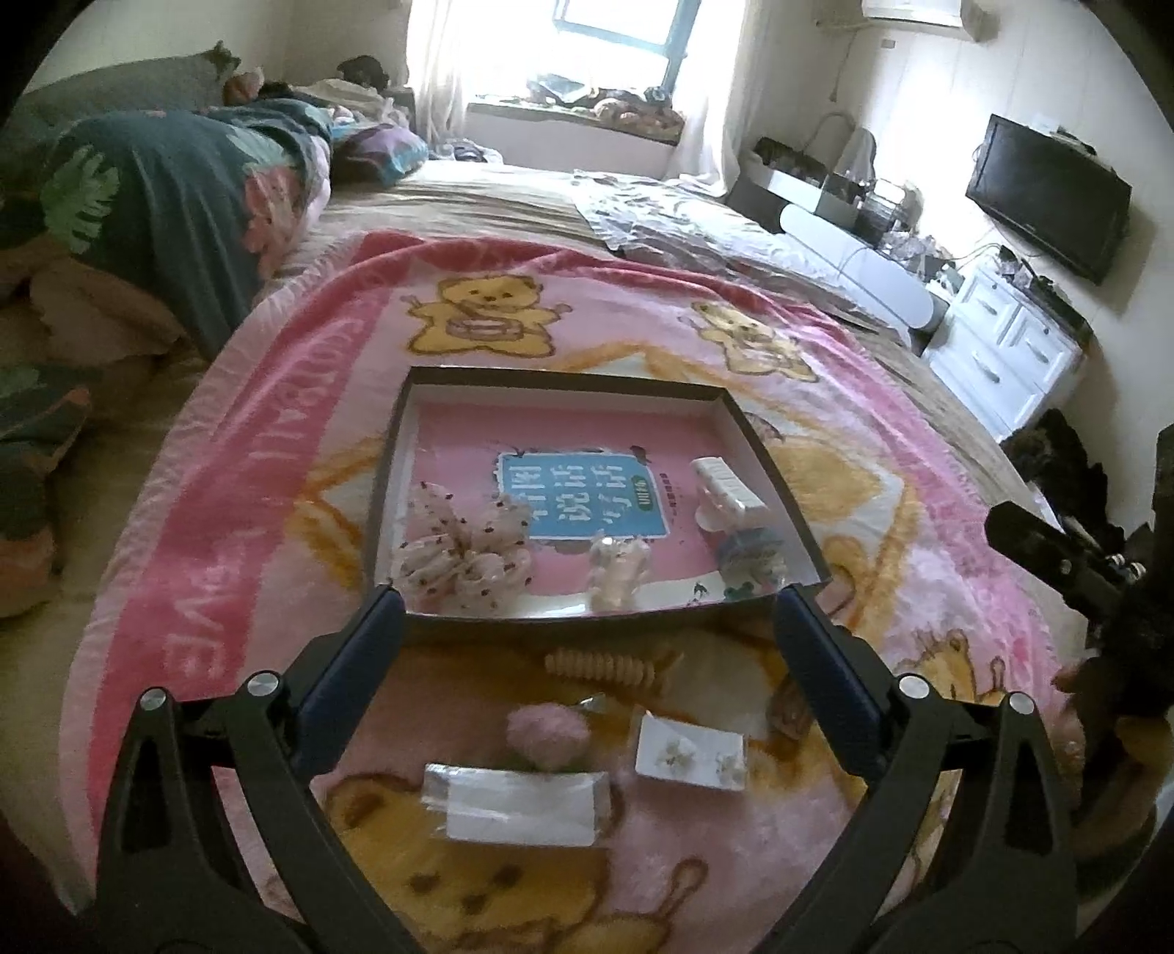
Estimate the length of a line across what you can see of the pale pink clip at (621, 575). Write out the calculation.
Physical size ≈ 3.4 cm
Edges: (588, 574), (646, 577)
Size in the image = sqrt((646 - 588)^2 + (577 - 574)^2) = 58 px
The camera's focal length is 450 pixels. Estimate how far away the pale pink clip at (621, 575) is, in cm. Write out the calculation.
Distance = focal length * physical size / size in the image = 450 * 3.4 / 58 = 26.4 cm
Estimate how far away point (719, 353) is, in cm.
56.4
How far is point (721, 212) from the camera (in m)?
1.427
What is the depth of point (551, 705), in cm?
20.1
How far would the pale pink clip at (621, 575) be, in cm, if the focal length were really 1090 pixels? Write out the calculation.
Distance = focal length * physical size / size in the image = 1090 * 3.4 / 58 = 63.9 cm
